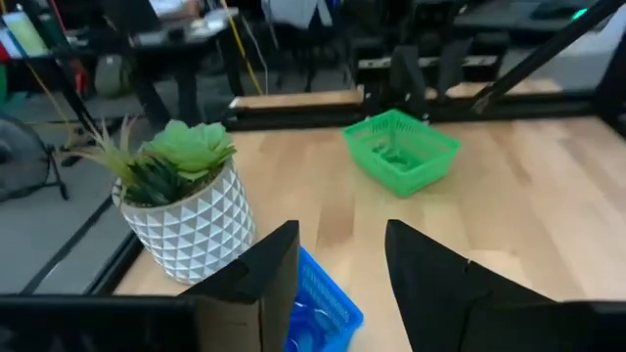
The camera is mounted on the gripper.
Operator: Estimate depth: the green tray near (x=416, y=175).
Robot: 0.43 m.
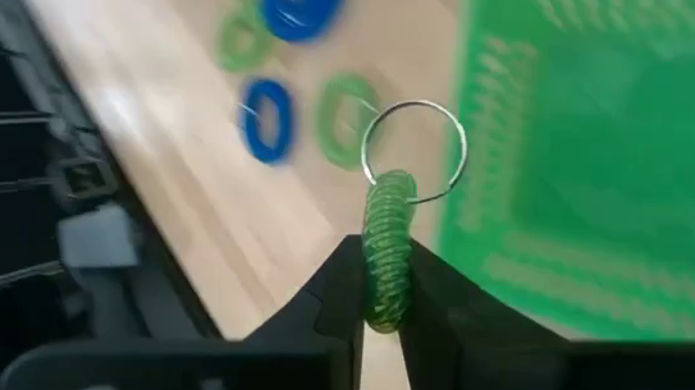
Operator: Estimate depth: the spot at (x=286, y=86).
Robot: 0.27 m.
